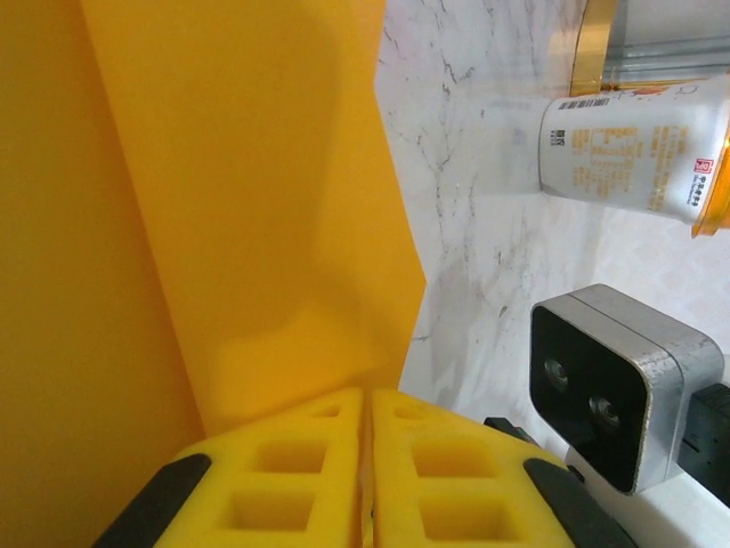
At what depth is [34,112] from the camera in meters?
0.05

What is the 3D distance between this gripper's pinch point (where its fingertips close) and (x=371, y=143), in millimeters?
57

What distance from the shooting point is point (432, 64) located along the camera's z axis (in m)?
0.14

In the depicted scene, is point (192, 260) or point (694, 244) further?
point (694, 244)

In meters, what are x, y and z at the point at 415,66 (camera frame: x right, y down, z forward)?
(0.015, -0.059, 0.128)

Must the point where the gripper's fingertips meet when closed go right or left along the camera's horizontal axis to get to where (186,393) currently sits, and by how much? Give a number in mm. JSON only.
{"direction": "left", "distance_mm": 31}

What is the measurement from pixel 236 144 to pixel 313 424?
0.05m

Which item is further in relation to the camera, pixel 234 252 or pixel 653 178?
pixel 653 178

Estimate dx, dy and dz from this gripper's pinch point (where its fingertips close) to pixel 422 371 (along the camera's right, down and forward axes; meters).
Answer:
(0.022, 0.009, 0.077)

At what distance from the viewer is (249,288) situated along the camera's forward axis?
0.261 ft

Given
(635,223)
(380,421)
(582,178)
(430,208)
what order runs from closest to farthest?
(380,421)
(430,208)
(582,178)
(635,223)

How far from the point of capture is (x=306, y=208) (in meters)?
0.09

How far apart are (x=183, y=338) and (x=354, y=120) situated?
0.05m

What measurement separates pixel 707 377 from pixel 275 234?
9.9 cm

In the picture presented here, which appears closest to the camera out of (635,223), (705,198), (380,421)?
(380,421)

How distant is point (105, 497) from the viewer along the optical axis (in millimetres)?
66

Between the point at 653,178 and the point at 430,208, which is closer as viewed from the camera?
the point at 430,208

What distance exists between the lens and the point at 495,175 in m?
0.21

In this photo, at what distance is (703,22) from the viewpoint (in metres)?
0.56

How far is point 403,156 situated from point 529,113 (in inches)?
5.96

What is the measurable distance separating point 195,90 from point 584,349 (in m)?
0.11

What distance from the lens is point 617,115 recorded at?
9.75 inches

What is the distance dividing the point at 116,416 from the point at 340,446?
0.109 feet

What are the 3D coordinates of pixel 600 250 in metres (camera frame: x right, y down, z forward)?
(0.352, -0.032, 0.660)

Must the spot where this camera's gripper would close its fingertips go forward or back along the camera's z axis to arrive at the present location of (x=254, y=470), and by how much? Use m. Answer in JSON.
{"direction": "back", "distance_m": 0.029}

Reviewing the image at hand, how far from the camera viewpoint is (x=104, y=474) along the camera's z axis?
0.214 ft

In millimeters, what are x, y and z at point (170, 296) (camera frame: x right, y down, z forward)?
(-31, 4, 71)
